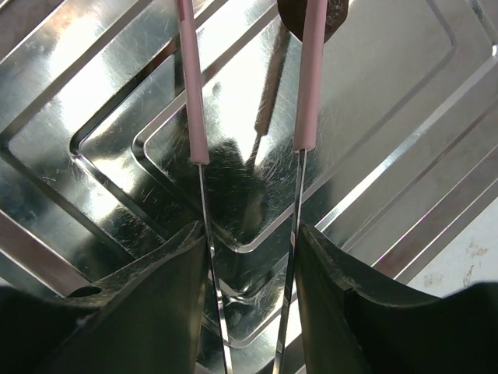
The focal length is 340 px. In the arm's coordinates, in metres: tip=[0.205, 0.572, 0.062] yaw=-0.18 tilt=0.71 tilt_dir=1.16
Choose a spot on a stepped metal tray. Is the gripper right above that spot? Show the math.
Stepped metal tray: pixel (31, 132)
Where the gripper would land: (237, 206)
Error right in the image ≈ -0.100 m
Error up in the image ≈ 0.041 m
Image right, in the arm's axes = (cos(yaw), sin(yaw)) = (cos(-0.18), sin(-0.18)) = (0.984, -0.179)
Image up, in the arm's axes = (-sin(yaw), cos(yaw)) = (0.179, 0.984)
Move = error right × image right + error up × image up = -0.100 × (0.984, -0.179) + 0.041 × (0.179, 0.984) = (-0.091, 0.058) m
Target = tip + move = (0.205, 0.572) + (-0.091, 0.058) = (0.114, 0.630) m
Length of the move = √((-0.091)² + 0.058²) = 0.108 m
Lined up (within 0.02 m)? 0.108 ≥ 0.02, so no
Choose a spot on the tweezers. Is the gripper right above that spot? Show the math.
Tweezers: pixel (195, 93)
Where the gripper would land: (237, 206)
Error right in the image ≈ -0.022 m
Error up in the image ≈ 0.058 m
Image right, in the arm's axes = (cos(yaw), sin(yaw)) = (cos(-0.18), sin(-0.18)) = (0.984, -0.179)
Image up, in the arm's axes = (-sin(yaw), cos(yaw)) = (0.179, 0.984)
Move = error right × image right + error up × image up = -0.022 × (0.984, -0.179) + 0.058 × (0.179, 0.984) = (-0.011, 0.061) m
Target = tip + move = (0.205, 0.572) + (-0.011, 0.061) = (0.194, 0.633) m
Length of the move = √((-0.011)² + 0.061²) = 0.062 m
Lined up (within 0.02 m)? 0.062 ≥ 0.02, so no
